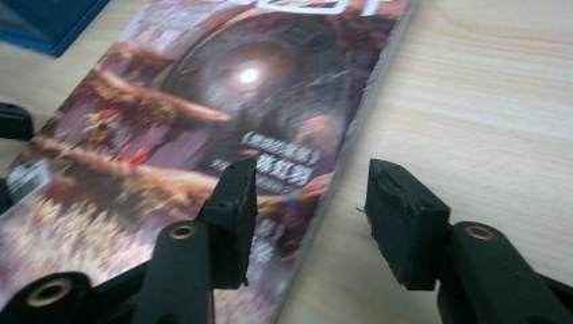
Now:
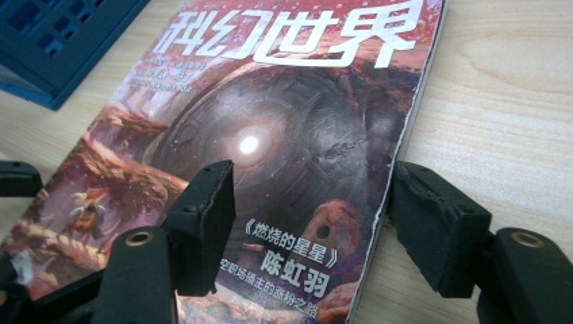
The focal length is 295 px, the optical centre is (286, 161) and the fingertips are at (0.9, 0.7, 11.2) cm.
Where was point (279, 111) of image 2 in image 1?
[277, 49]
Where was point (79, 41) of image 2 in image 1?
out of view
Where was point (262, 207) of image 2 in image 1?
[259, 123]
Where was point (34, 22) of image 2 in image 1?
out of view
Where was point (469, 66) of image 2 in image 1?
[441, 18]
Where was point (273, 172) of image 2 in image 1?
[270, 96]
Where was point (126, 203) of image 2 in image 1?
[137, 121]
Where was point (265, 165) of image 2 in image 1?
[262, 91]
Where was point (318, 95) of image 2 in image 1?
[312, 36]
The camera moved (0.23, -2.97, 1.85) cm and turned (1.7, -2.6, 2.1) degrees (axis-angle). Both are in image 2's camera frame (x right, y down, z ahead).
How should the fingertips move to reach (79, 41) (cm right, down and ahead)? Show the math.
Match in image 1: out of view, so can't triangulate
Depth by eye ≈ 22.1 cm
Right of the camera ≈ -15.7 cm
Down from the camera ≈ -9.2 cm
From the fingertips = (right, down, depth) - fingertips = (-15.7, -9.2, 22.1) - (0.9, 0.7, 11.2) = (-16.6, -9.9, 10.9) cm
Between the fingers? no
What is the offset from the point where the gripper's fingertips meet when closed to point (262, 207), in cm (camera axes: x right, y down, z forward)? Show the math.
Match in image 1: (259, 123)
Lens distortion: small
With the camera's turn undone = (259, 123) rotated by (-1.7, 2.6, -2.1) degrees = (271, 133)
Parallax in y = 133 - 207 = -74 px
Pixels from centre = 133 - 161 = -28 px
Depth = (focal length · move down - pixels from centre · move ahead) / parallax = (295 · (-2.97) - (-28) · 1.85) / (-74) = (-876.15 - (-51.8)) / (-74) = -824.35 / (-74) = 11.1 cm
Right of the camera = (x - centre x) · depth / focal length = (262 - 286) · 11.1 / 295 = -0.9 cm
Down from the camera = (y - centre y) · depth / focal length = (207 - 161) · 11.1 / 295 = 1.7 cm
From the fingertips = (right, down, depth) - fingertips = (-0.9, 1.7, 11.1) - (0.9, 0.7, 11.2) = (-1.8, 1.0, -0.1) cm
Between the fingers? yes
